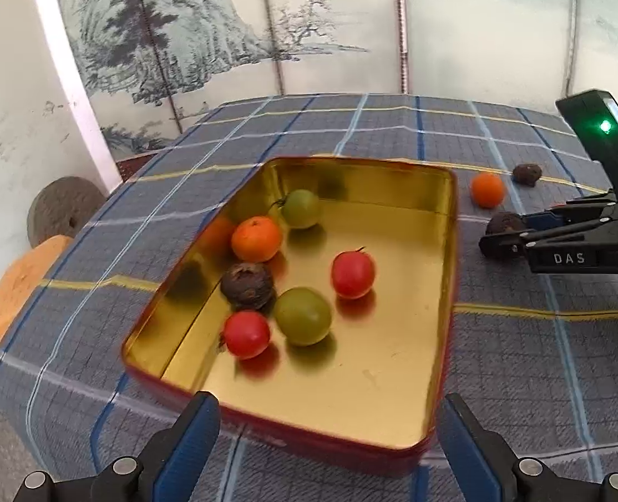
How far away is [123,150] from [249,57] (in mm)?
836

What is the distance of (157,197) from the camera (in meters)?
0.419

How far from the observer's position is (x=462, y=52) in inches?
30.32

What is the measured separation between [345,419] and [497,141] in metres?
0.447

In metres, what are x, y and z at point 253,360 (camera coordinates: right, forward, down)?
(-0.037, 0.214, 0.071)

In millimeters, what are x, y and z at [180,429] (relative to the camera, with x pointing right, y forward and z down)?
(-36, 79, 47)

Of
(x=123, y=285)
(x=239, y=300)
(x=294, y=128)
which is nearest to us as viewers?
(x=239, y=300)

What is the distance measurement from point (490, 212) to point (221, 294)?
0.855 ft

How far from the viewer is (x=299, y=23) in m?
0.958

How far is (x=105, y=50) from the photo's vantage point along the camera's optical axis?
1130 millimetres

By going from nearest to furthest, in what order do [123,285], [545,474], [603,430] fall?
[545,474] < [603,430] < [123,285]

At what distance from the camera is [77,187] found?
135.4 cm

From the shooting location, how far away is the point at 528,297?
0.217 meters

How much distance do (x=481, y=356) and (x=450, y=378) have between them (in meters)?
0.028

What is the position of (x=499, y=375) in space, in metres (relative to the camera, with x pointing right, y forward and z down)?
(0.117, 0.176, 0.073)

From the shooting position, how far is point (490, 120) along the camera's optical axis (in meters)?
0.498

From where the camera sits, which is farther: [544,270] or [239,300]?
[239,300]

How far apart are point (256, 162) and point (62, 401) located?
35.6 centimetres

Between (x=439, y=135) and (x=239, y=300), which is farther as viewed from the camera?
(x=439, y=135)

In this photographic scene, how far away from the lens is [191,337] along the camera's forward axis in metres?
0.234

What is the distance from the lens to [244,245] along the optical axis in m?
0.266

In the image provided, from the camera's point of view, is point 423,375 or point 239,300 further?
point 239,300

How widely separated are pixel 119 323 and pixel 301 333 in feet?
0.552
